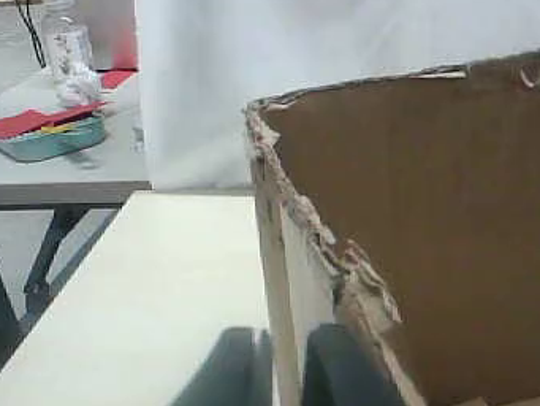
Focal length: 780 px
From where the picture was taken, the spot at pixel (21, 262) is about 1061 mm away.
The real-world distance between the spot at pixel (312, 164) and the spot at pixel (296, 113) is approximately 23 mm.
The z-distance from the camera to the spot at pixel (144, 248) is 630 mm.
